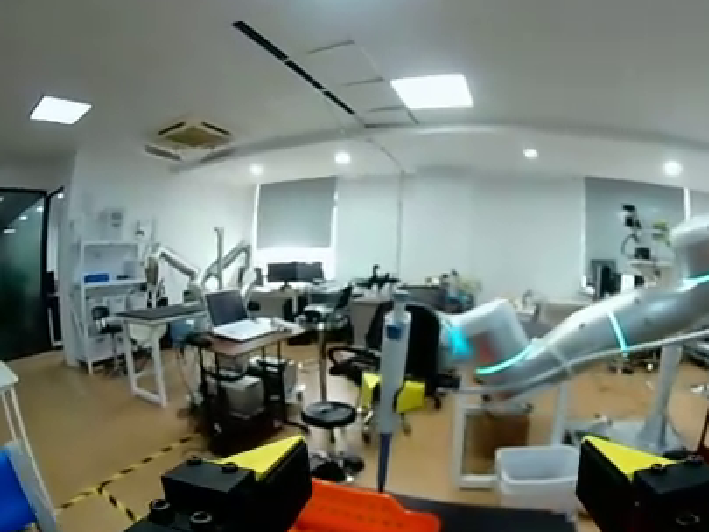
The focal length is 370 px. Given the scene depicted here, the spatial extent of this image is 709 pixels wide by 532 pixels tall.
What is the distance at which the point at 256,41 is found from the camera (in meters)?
2.103

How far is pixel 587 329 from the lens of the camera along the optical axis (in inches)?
18.67

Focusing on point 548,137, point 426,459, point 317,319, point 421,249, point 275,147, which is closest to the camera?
point 426,459

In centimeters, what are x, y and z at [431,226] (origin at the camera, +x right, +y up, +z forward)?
(108.0, 56.7, 519.3)

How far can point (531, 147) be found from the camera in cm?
364.8

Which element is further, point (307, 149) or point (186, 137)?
point (307, 149)

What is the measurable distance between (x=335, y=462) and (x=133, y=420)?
5.702 feet

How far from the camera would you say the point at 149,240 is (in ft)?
15.060

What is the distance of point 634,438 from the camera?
161.4cm

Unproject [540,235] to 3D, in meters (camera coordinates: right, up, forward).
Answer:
(2.487, 0.462, 4.594)

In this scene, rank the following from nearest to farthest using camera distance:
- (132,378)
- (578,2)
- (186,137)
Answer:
(578,2), (132,378), (186,137)

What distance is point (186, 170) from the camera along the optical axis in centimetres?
489.4

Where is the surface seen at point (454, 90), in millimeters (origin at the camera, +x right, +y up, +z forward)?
(730, 1452, 2711)

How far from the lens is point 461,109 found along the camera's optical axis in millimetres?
3188

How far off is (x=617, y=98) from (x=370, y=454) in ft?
10.749

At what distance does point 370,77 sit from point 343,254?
333.6 centimetres

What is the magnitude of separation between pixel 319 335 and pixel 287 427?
0.719m

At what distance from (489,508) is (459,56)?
2.624m

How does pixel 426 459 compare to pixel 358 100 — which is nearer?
pixel 426 459

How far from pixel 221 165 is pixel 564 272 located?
499.6cm

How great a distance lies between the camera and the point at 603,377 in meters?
3.219

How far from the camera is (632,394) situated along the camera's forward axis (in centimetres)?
264.5

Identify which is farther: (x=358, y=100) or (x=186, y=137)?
(x=186, y=137)
